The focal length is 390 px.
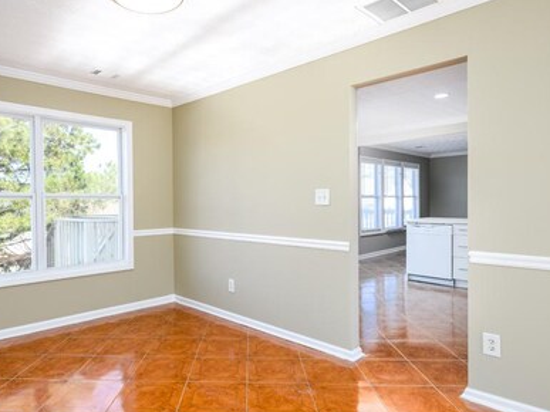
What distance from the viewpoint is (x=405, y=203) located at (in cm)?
955

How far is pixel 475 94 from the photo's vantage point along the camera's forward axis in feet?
8.02

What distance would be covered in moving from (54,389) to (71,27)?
2.41 m

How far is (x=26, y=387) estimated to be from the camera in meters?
2.34

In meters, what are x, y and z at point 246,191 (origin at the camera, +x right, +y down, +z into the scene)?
(-0.30, -0.14, 3.73)

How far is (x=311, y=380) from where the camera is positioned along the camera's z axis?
2.65 metres

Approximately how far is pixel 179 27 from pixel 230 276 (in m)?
2.33

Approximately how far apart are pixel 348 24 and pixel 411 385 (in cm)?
243

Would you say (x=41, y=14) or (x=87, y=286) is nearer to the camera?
(x=41, y=14)

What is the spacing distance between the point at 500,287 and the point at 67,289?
354 cm

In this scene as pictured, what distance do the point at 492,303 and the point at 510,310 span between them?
0.09 meters

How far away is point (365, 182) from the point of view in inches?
326

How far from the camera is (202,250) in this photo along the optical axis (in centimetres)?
418

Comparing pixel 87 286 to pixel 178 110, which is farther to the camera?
pixel 178 110

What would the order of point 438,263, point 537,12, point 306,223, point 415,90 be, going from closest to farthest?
1. point 537,12
2. point 306,223
3. point 415,90
4. point 438,263

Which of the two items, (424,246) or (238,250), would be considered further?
(424,246)

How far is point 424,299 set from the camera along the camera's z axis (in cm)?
494

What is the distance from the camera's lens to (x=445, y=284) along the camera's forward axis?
18.9 feet

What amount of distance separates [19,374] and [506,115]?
11.5 feet

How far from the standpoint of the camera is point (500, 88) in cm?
237

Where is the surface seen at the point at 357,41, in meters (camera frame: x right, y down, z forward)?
(0.57, -1.18, 2.90)

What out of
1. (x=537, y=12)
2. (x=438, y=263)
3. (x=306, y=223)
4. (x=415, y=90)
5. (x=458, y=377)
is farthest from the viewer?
(x=438, y=263)

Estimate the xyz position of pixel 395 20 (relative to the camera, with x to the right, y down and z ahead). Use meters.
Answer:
(0.77, -1.22, 2.68)
